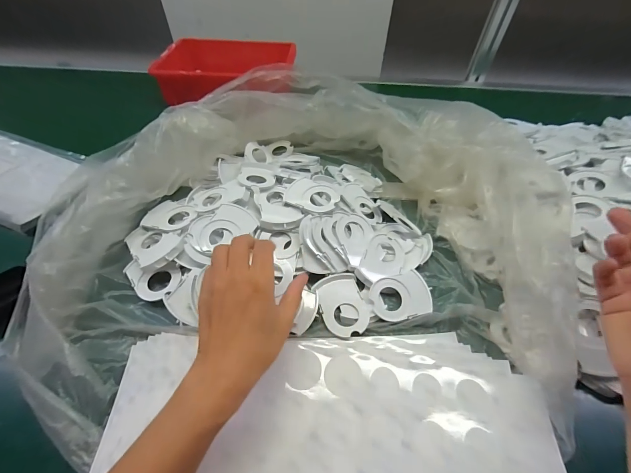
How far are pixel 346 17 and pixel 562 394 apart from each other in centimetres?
126.1

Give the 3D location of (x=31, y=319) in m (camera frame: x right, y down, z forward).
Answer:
(-0.294, 0.086, 0.302)

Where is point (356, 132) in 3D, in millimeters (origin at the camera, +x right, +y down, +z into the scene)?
(70, -179, 503)

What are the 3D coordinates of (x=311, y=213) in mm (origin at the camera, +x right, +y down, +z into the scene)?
(-6, -31, 396)

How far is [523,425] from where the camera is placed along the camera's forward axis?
0.276 meters

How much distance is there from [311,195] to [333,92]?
0.197 meters

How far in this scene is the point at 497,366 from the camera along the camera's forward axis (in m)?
0.305

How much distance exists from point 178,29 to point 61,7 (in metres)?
0.875

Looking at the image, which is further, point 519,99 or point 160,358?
point 519,99

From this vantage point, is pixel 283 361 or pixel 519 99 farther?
pixel 519 99

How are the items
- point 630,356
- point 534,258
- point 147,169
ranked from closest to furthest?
point 630,356, point 534,258, point 147,169

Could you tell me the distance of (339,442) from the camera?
0.270 m

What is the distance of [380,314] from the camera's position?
34.8cm

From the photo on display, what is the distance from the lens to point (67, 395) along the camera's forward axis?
272 mm

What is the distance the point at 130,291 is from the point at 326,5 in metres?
1.182

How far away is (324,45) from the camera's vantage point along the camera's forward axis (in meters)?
1.155

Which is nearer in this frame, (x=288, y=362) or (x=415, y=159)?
(x=288, y=362)

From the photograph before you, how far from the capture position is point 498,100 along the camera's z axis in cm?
85.0

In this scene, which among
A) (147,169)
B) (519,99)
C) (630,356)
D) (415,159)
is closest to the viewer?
(630,356)

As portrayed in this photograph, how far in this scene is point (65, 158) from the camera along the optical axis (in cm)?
52.7

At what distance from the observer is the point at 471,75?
776 mm

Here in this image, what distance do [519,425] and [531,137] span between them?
51.8 cm

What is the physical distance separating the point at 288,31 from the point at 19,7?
129.8 cm
